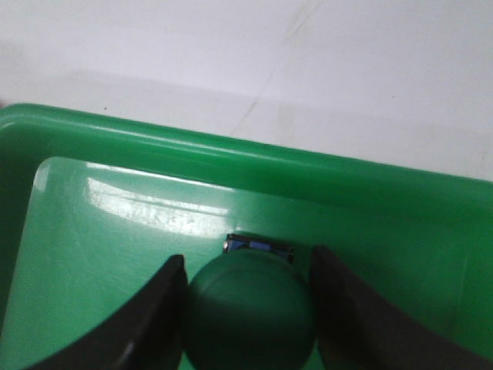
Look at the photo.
Distance from the fingertips to the green tray located at (x=411, y=230): 102 mm.
